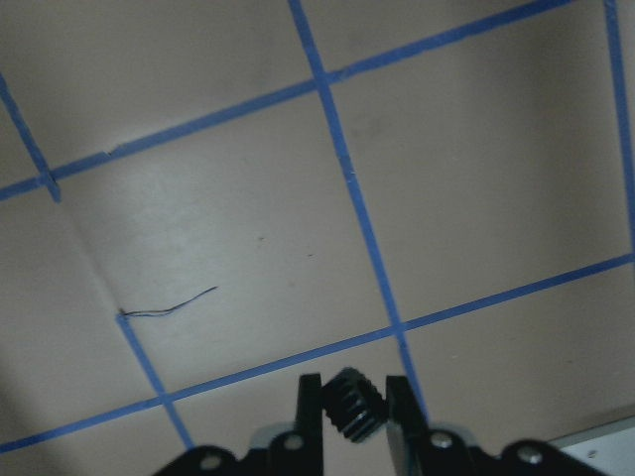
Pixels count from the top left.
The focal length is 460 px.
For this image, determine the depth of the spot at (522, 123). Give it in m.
I'd say 0.395 m.
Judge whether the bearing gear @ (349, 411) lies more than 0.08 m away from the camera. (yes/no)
Yes
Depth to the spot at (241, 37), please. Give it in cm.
Somewhere near 36.4 cm.
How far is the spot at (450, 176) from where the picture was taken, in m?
0.407 m.
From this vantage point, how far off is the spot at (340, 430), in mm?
Approximately 145 mm.
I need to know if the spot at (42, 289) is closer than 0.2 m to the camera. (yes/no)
No
